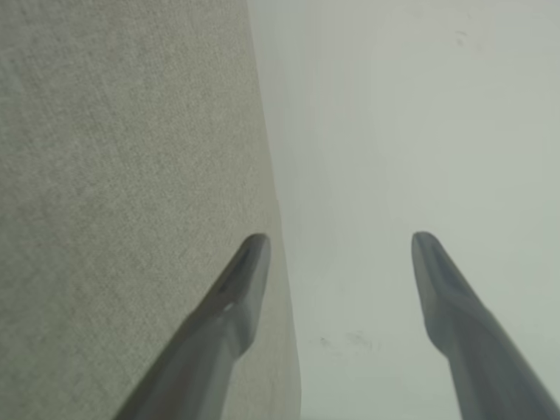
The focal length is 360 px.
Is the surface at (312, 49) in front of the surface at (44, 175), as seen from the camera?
no
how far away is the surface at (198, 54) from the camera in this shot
~0.230 m
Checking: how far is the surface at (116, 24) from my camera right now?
~0.168 m
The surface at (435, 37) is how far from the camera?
~0.497 m
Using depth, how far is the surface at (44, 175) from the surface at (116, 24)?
~0.072 m
